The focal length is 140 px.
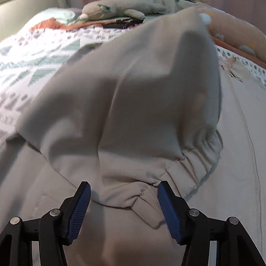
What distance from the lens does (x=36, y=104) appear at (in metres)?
0.11

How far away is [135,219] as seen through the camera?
0.339 ft

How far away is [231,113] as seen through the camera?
0.630 feet

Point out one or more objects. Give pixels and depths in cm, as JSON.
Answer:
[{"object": "elastic cuff", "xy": [198, 155], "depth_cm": 12.3}]

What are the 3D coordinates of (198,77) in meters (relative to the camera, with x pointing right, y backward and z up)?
(0.047, -0.091, 0.041)

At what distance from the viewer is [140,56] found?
3.48 inches

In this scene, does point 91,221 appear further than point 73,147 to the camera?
No

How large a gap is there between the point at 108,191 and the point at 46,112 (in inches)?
3.44

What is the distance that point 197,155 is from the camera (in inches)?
4.84

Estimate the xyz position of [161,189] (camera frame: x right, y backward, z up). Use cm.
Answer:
(2.1, -9.6, -4.0)

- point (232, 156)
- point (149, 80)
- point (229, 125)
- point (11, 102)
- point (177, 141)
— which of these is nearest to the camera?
point (149, 80)

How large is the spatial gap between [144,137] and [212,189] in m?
0.09

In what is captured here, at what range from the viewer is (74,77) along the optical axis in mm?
98

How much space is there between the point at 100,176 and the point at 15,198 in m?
0.10

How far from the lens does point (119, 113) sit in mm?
100

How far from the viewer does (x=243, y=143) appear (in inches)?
6.15

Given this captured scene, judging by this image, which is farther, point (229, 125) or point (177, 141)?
point (229, 125)

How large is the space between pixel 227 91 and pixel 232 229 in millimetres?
260
